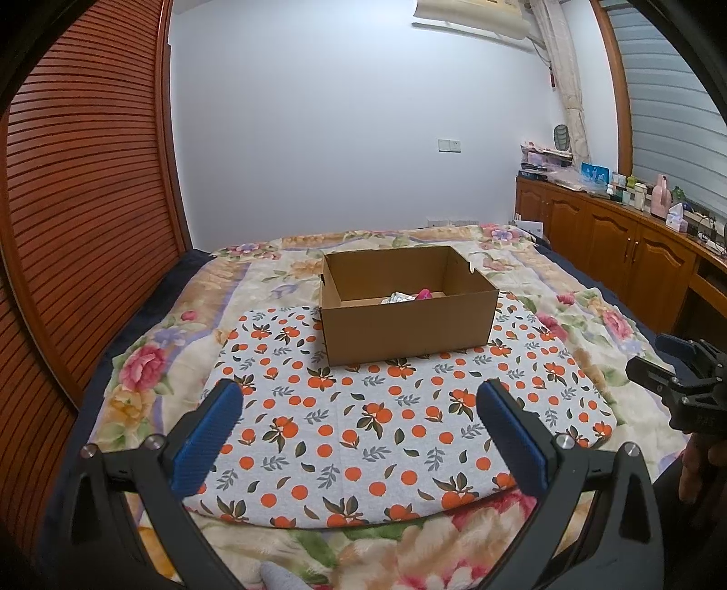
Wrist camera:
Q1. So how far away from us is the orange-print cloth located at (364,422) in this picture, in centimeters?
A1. 37.9 cm

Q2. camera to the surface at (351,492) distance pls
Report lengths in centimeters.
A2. 28.3 cm

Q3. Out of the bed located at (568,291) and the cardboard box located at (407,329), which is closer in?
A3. the cardboard box

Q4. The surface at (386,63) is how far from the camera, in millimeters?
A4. 1381 mm

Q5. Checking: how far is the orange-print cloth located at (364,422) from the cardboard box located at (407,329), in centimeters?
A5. 16.8 cm

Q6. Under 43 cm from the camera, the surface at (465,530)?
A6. yes

